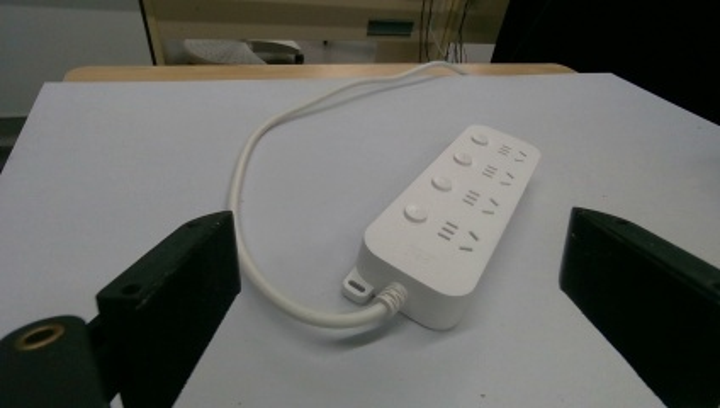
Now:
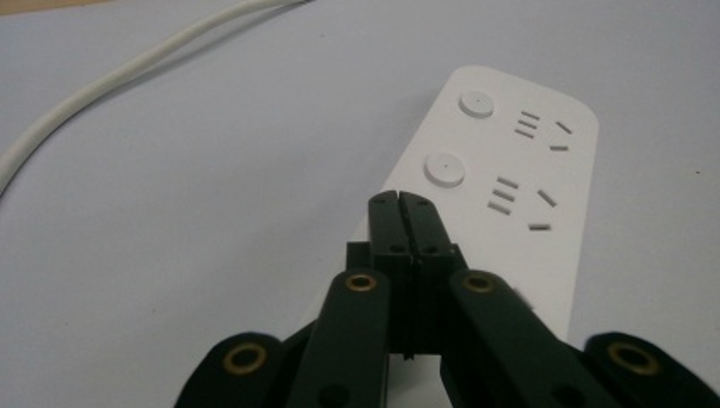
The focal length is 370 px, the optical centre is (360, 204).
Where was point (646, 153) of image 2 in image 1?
[575, 184]
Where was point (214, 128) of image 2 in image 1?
[343, 141]
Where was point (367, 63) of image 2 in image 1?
[421, 125]
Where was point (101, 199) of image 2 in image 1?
[293, 161]
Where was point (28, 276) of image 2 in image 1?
[267, 183]
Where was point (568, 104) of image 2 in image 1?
[526, 147]
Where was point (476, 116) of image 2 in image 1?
[479, 144]
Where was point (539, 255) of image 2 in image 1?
[503, 193]
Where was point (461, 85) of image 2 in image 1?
[472, 133]
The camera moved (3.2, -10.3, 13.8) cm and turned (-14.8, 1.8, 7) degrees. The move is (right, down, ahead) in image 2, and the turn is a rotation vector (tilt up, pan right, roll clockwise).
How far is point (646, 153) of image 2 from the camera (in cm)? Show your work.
In image 1: (575, 184)
Lens distortion: small
Corrected for the turn = (575, 184) rotated by (14.8, -1.8, -7) degrees = (561, 59)
Shift in y = 59 - 153 = -94 px
Pixels from centre = 59 - 204 = -145 px
Depth = (focal length * move down - pixels from centre * move ahead) / shift = (370 * (-10.3) - (-145) * 13.8) / (-94) = (-3811 - (-2001)) / (-94) = -1810 / (-94) = 19.3 cm
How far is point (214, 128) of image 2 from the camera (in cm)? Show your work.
In image 1: (343, 141)
Lens distortion: small
Corrected for the turn = (343, 141) rotated by (14.8, -1.8, -7) degrees = (315, 39)
Shift in x = 315 - 214 = 101 px
Pixels from centre = 315 - 360 = -45 px
Depth = (focal length * move right - pixels from centre * move ahead) / shift = (370 * 3.2 - (-45) * 13.8) / 101 = (1184 - (-621)) / 101 = 1805 / 101 = 17.9 cm
